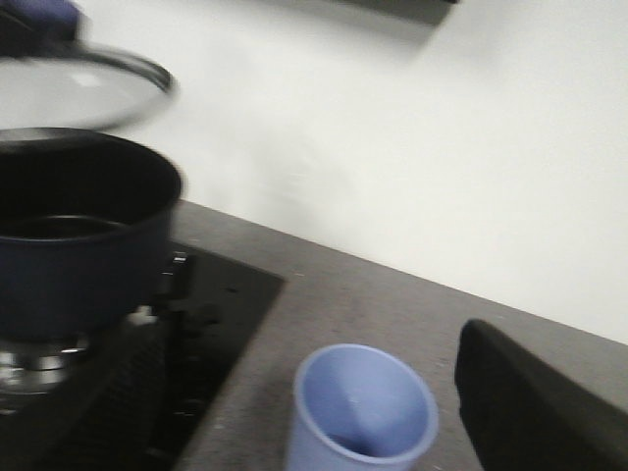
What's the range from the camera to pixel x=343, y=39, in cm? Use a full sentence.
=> Pixel x=343, y=39 lies at roughly 50.8 cm from the camera.
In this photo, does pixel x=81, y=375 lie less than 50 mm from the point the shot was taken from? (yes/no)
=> no
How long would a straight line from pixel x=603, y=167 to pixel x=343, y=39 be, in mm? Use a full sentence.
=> Taking depth into account, pixel x=603, y=167 and pixel x=343, y=39 are 307 mm apart.
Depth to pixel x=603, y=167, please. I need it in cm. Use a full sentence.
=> Measured from the camera, pixel x=603, y=167 is 51.8 cm away.
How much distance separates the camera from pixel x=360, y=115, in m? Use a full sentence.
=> Measured from the camera, pixel x=360, y=115 is 0.537 m away.
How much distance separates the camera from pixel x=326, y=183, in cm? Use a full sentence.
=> Pixel x=326, y=183 appears at a camera distance of 58.2 cm.
